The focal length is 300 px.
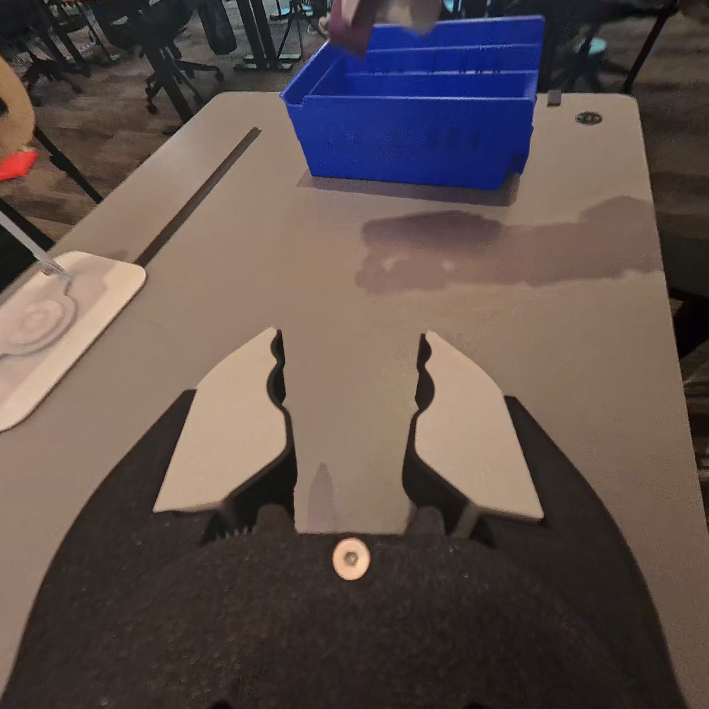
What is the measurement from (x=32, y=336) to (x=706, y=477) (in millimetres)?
657

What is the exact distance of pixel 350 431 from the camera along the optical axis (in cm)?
25.4

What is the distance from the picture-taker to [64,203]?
1932 millimetres

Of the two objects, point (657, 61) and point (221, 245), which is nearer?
point (221, 245)

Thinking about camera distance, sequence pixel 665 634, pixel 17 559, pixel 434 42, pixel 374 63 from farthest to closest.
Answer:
pixel 374 63 > pixel 434 42 > pixel 17 559 > pixel 665 634

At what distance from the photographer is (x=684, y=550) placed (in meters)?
0.191

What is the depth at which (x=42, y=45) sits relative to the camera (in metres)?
3.212

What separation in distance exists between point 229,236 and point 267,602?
43.4cm

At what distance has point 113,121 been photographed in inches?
95.69

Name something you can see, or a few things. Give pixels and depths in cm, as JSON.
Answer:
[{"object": "blue box", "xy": [414, 146], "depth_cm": 35.7}, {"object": "table", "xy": [268, 268], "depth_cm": 36.1}, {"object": "purple cube", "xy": [343, 26], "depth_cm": 17.7}]

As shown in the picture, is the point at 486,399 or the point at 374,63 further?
the point at 374,63

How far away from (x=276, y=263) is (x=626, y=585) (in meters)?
0.375

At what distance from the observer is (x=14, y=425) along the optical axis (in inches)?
11.43

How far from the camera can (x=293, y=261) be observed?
362 mm

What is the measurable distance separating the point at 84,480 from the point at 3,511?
0.223ft

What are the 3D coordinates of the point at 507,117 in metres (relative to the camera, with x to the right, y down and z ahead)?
(0.157, -0.241, 0.304)

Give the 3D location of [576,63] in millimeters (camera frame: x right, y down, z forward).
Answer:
(1198, -1569, 1605)

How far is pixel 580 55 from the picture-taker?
167.7 cm
